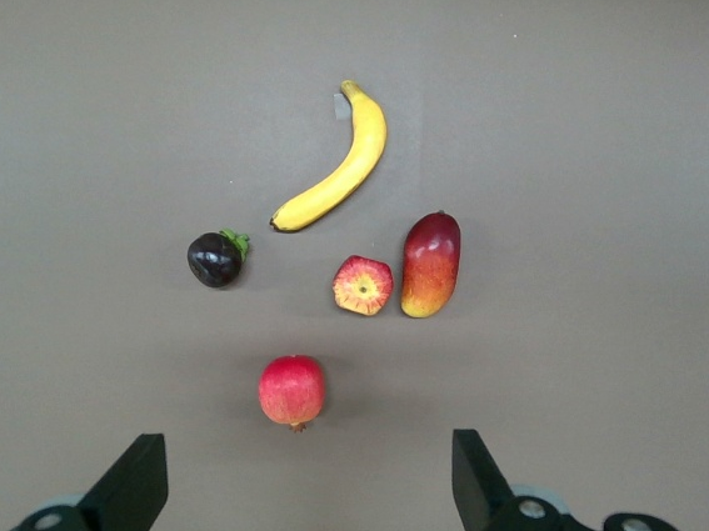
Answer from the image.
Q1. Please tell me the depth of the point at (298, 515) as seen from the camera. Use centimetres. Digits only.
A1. 61.4

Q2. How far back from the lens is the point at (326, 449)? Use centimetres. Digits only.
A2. 60.6

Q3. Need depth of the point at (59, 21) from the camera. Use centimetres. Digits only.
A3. 54.6

